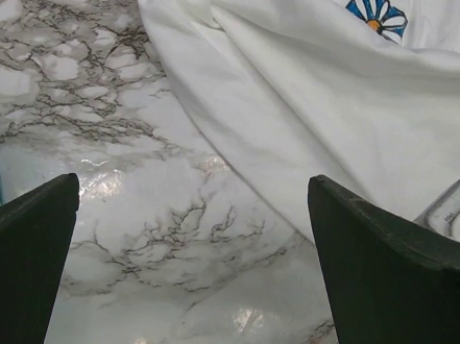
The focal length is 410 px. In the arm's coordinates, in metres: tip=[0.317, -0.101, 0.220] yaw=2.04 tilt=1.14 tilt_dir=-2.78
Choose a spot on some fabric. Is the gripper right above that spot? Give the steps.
Fabric: at (335, 28)
Where the gripper would land: (146, 215)
Error right in the image ~ 0.152 m
Error up in the image ~ 0.156 m
Image right, in the arm's axes = (cos(yaw), sin(yaw)) = (cos(2.04), sin(2.04)) = (-0.452, 0.892)
Image up, in the arm's axes = (-sin(yaw), cos(yaw)) = (-0.892, -0.452)
Move = error right * image right + error up * image up = 0.152 * (-0.452, 0.892) + 0.156 * (-0.892, -0.452) = (-0.208, 0.065) m
Goal = tip + move = (0.317, -0.101) + (-0.208, 0.065) = (0.109, -0.036) m
Length of the move = sqrt((-0.208)**2 + 0.065**2) = 0.218 m
Lined up (within 0.02 m)? 0.218 >= 0.02, so no
